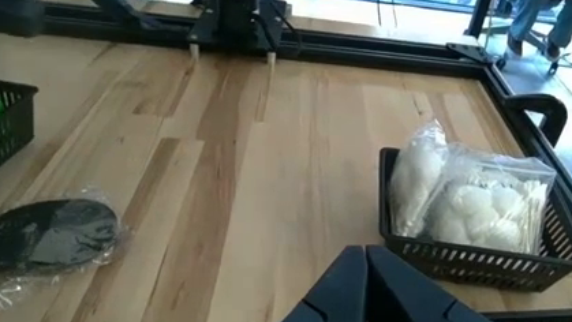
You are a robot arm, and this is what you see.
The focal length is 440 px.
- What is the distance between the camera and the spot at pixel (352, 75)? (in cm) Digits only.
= 62.8
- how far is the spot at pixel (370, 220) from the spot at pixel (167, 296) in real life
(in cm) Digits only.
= 18.3
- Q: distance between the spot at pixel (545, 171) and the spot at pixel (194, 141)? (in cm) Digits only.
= 33.5
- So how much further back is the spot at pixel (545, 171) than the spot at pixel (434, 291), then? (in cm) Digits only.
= 27.2
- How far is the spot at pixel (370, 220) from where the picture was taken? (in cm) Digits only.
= 39.5
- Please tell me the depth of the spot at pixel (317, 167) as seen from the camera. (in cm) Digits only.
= 45.5
